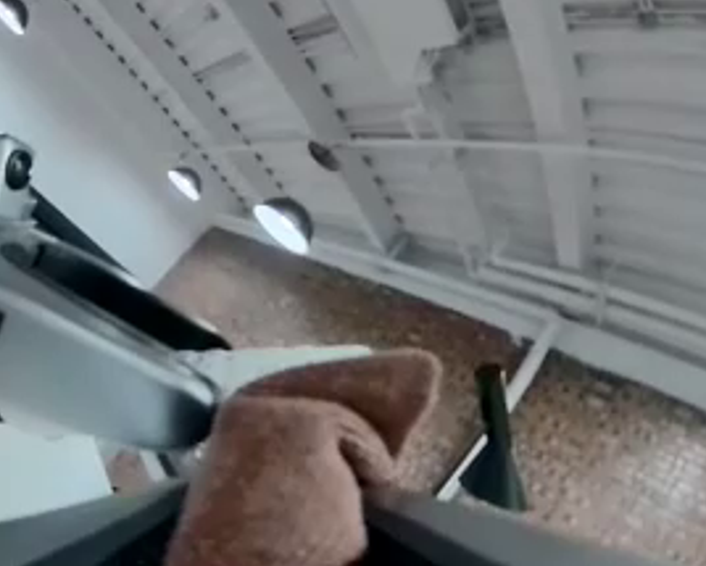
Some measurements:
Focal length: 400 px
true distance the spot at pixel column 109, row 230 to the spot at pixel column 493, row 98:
17.2 feet
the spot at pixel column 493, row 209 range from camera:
9.8 feet
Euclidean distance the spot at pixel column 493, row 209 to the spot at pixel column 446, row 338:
3.5 feet
